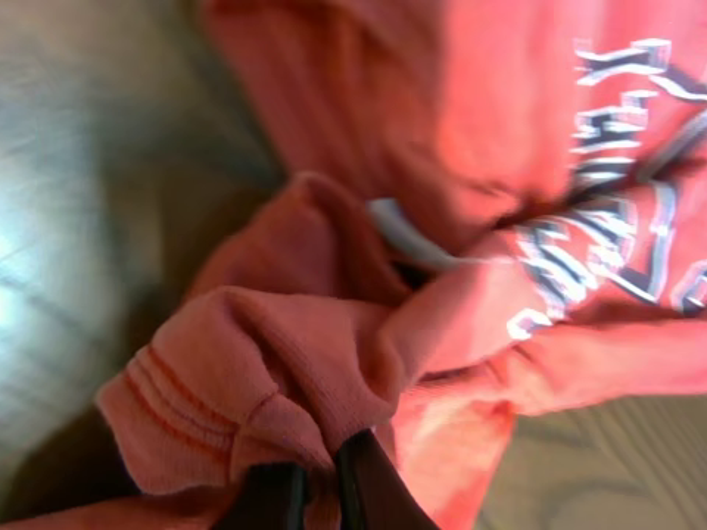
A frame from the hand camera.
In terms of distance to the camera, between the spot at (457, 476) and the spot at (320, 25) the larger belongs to the spot at (457, 476).
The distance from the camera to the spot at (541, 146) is 197 mm.
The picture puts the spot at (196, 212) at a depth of 148 mm.
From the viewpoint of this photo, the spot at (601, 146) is 214 mm away.
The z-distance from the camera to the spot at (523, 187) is 200 mm.
